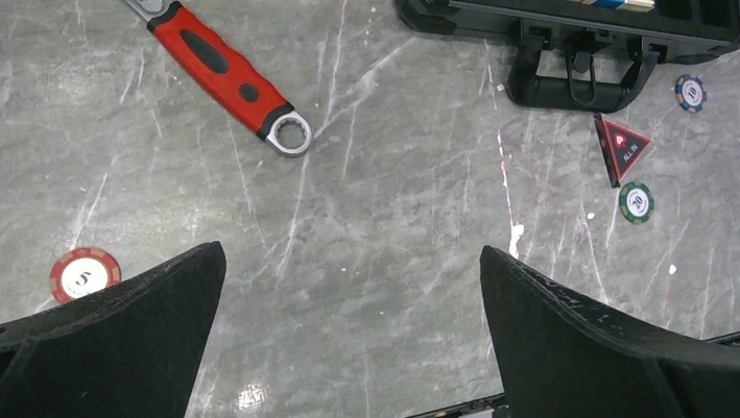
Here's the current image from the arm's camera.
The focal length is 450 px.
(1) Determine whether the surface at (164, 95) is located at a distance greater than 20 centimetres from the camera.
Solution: Yes.
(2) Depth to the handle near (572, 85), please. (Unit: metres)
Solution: Around 0.380 metres.
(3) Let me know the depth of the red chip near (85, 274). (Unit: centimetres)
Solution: Around 28.6 centimetres.
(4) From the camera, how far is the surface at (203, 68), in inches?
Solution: Around 12.0 inches.
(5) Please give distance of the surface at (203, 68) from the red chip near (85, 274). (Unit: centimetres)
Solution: Around 15.6 centimetres.
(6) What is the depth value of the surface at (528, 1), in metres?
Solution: Around 0.341 metres.
